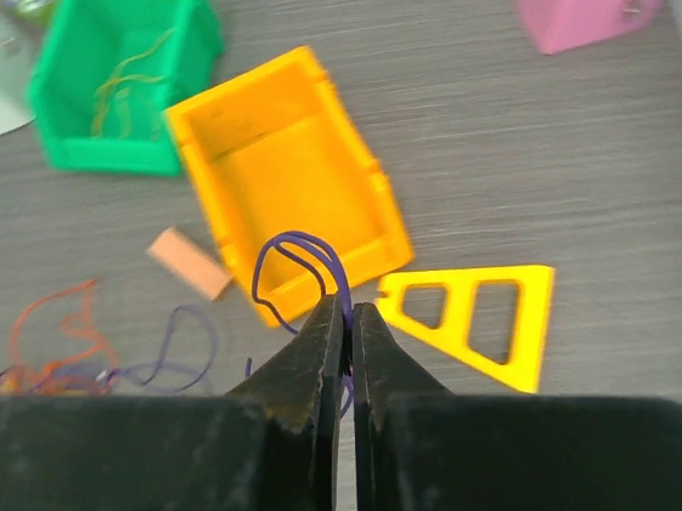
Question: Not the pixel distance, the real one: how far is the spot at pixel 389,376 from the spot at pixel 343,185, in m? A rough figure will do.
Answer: 0.37 m

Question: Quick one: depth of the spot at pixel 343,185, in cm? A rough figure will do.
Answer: 45 cm

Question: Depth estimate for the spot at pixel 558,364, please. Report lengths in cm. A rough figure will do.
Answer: 38 cm

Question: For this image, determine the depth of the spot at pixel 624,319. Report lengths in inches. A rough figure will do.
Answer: 15 in

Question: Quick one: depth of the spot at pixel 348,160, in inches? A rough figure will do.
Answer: 16 in

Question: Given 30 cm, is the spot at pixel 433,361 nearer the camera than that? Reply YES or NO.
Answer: NO

